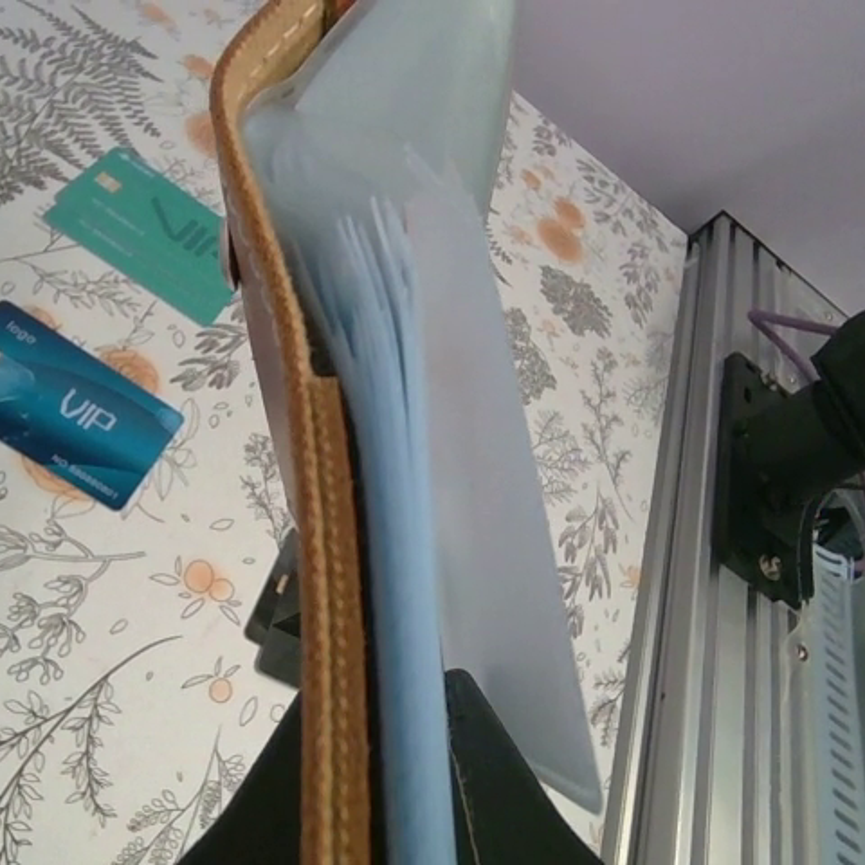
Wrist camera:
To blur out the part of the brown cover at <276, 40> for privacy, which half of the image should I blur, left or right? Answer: left
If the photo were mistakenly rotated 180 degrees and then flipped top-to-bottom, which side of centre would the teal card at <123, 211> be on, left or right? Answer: right
